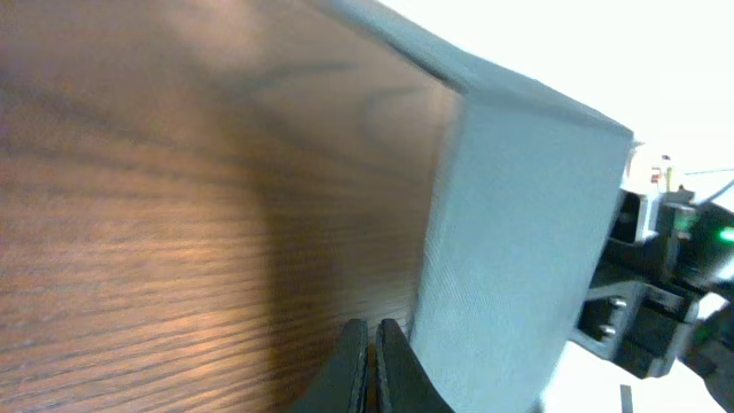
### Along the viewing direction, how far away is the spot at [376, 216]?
283 mm

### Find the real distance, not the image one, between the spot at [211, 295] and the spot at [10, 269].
76 mm

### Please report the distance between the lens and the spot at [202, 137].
190 mm

